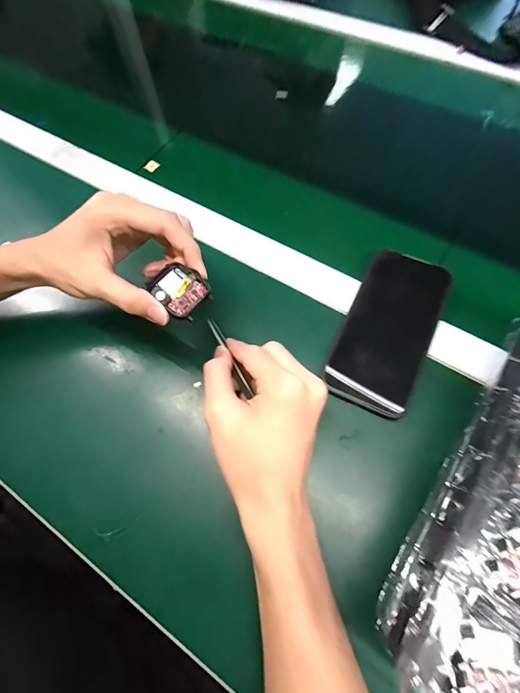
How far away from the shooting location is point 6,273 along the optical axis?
28.7cm

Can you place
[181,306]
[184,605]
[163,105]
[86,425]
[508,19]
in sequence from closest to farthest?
[181,306] → [184,605] → [86,425] → [508,19] → [163,105]

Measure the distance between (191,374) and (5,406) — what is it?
0.616ft

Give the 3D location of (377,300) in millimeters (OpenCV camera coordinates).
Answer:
(109, -42, 320)

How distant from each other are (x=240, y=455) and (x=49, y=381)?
0.249 m

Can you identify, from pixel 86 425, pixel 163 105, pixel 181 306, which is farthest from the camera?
pixel 163 105

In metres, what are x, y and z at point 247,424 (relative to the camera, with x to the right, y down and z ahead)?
(-0.009, 0.053, 0.237)

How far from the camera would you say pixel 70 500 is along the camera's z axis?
12.05 inches

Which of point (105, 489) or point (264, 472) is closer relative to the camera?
point (264, 472)

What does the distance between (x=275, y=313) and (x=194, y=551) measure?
23.8 centimetres

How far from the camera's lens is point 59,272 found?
0.272 m

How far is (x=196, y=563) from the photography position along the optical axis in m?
0.306

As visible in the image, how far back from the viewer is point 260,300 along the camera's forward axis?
37.4 centimetres

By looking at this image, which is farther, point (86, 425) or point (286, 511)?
point (86, 425)

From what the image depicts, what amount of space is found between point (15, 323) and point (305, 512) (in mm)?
362

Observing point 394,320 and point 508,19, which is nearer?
point 394,320

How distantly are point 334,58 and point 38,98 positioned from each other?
63.5 centimetres

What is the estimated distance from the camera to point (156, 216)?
255 mm

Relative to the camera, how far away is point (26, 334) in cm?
37.9

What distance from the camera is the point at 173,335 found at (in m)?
0.369

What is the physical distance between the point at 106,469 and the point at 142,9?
86.8cm

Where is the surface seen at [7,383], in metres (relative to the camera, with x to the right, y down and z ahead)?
(-0.260, 0.039, 0.358)

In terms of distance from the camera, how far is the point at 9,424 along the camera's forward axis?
1.114ft
